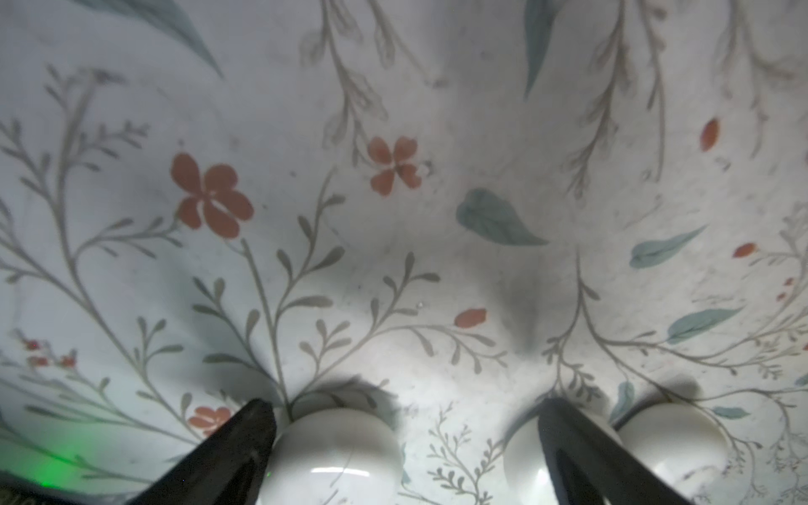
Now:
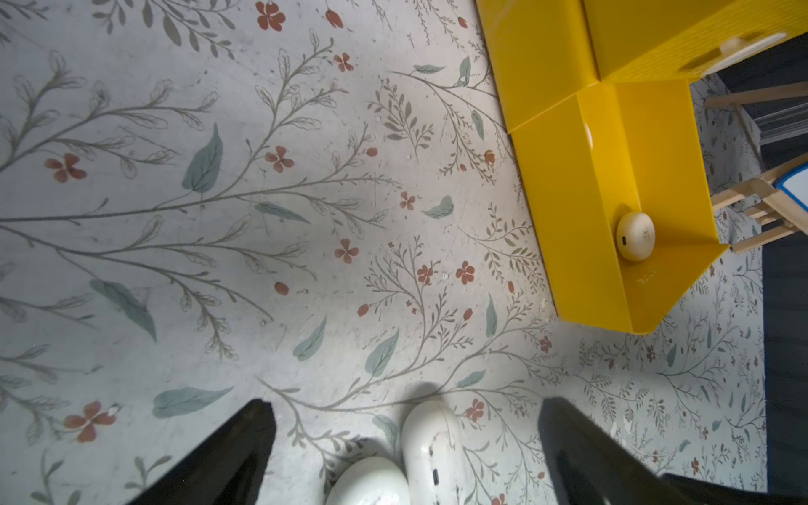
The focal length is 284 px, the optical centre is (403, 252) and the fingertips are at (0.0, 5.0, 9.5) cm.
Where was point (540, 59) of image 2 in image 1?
out of view
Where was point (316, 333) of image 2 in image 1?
[677, 240]
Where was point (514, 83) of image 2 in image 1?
out of view
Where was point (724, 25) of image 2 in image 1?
out of view
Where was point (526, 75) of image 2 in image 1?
out of view
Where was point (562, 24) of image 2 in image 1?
out of view
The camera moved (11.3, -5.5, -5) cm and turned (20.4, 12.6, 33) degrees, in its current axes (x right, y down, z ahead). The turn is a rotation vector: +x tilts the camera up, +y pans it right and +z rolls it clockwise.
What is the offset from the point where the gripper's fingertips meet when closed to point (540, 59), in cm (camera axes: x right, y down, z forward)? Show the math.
In image 1: out of view, so can't triangulate
Depth ≈ 19.2 cm
Right of the camera ≈ 9.3 cm
Down from the camera ≈ -12.3 cm
From the fingertips = (right, down, depth) − fingertips = (9.3, -12.3, 19.2) − (0.0, 5.0, 9.5) = (9.3, -17.3, 9.7) cm
Is that point where the fingertips would close? no
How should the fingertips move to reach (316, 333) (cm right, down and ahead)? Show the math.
In image 1: (677, 240)
Lens distortion: small
Corrected for the turn = (677, 240) rotated by (-20.4, -12.6, -33) degrees = (557, 224)
Shift in x = 557 − 316 = 241 px
Pixels from centre = 557 − 403 = 154 px
Depth = (focal length × move right − pixels from centre × move ahead) / shift = (284 × 11.3 − 154 × (-5)) / 241 = (3209.2 − (-770)) / 241 = 3979.2 / 241 = 16.5 cm
Right of the camera ≈ -5.0 cm
Down from the camera ≈ 4.4 cm
From the fingertips = (right, down, depth) − fingertips = (-5.0, 4.4, 16.5) − (0.0, 5.0, 9.5) = (-5.0, -0.6, 7.0) cm
Is that point where the fingertips would close? no
